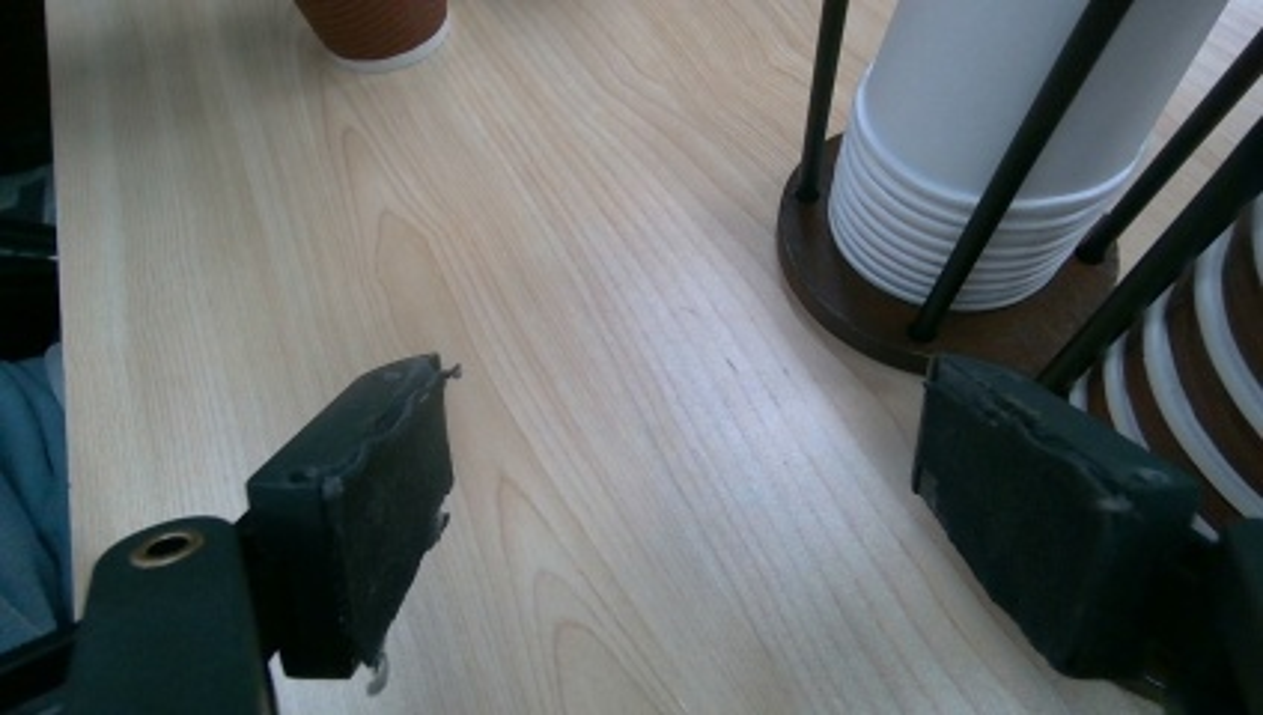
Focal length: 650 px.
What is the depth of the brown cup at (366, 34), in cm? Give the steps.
Actual size: about 5.7 cm
Edges: (317, 34), (442, 34)
Size in pixels = 442 - 317 = 125 px
Depth = focal length * actual size / size in pixels = 650 * 5.7 / 125 = 29.6 cm
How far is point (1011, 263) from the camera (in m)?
0.176
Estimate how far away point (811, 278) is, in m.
0.210
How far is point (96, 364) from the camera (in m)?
0.233
